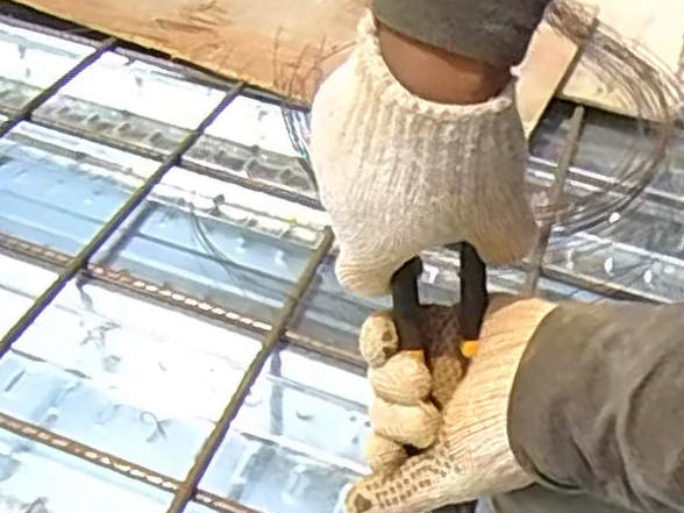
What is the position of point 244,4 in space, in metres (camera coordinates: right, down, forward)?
(-0.104, -0.271, 0.951)

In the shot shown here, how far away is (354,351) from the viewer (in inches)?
23.84

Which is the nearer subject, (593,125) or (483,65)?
(483,65)

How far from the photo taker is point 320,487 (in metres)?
0.58

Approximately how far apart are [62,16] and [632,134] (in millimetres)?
604

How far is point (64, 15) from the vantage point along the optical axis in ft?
3.09

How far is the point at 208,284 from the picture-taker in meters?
0.65

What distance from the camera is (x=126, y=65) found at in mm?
918

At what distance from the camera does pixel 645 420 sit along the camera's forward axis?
35.8cm

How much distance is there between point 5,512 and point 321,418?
21.3 centimetres

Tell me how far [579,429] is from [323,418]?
0.26 metres

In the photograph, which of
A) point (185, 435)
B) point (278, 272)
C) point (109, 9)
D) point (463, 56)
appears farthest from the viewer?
point (109, 9)

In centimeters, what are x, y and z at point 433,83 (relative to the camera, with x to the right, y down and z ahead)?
(3.5, -6.6, 34.2)

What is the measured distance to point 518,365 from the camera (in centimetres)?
40.7

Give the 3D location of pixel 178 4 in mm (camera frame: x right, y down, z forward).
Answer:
(-175, -270, 944)

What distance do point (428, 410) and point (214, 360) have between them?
9.10 inches

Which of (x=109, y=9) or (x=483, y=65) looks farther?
(x=109, y=9)

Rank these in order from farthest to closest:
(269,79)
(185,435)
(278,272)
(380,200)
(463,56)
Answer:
(269,79) > (278,272) > (185,435) > (380,200) > (463,56)

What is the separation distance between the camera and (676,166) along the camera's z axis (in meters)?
0.87

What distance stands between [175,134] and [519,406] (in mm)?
594

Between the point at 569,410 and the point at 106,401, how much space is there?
357 mm

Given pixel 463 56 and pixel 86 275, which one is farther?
pixel 86 275

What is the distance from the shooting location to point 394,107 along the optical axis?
0.35 meters
